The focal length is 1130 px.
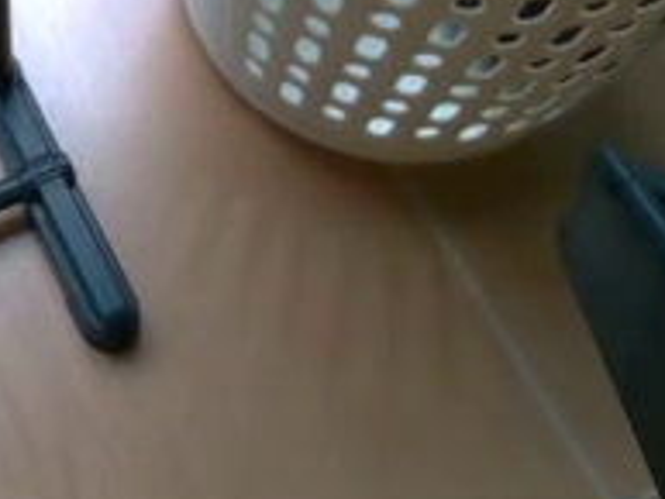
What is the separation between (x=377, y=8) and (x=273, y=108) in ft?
0.529

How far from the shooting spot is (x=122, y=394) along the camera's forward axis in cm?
67.8

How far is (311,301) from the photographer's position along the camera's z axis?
2.405 feet

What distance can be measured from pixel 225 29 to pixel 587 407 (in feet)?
1.080

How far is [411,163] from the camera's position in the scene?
2.582 ft

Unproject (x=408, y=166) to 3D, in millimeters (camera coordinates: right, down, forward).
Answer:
(47, -56, 785)

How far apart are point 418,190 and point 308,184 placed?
2.94 inches

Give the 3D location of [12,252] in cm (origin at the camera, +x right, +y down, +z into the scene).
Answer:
(-20.2, 0.2, 68.9)

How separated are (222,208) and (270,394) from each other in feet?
0.412

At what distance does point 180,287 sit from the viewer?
712 mm

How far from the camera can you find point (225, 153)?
752 mm

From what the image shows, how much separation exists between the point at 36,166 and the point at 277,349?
0.621 feet

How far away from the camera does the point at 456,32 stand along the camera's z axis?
0.592 meters

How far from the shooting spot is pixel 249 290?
0.724m

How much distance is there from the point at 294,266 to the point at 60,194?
6.27 inches

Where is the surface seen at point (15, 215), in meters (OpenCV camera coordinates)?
(-0.202, -0.022, 0.696)

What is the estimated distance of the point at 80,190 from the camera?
27.23 inches

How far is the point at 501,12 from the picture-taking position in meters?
0.566
